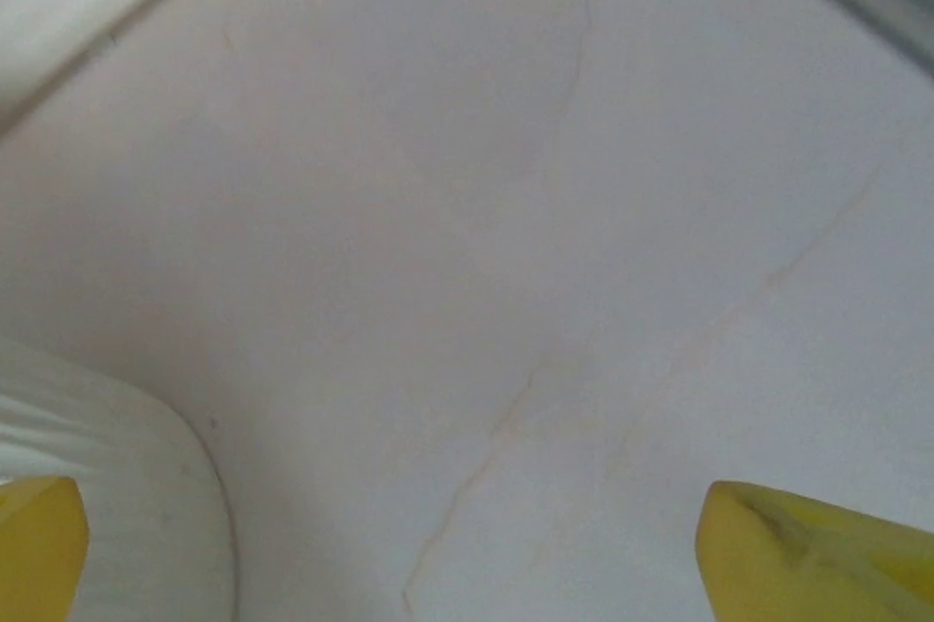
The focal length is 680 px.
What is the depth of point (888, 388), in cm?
22.0
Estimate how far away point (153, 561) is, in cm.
25.3
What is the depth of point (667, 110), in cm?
28.7
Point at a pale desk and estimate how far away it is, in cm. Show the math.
Position in the image: (523, 204)
Endpoints: (236, 532), (840, 10)
Size in the image = sqrt((840 - 236)^2 + (532 - 10)^2) = 798 px
Actual size ≈ 34.1 cm
Depth = focal length * actual size / size in the image = 680 * 34.1 / 798 = 29.1 cm
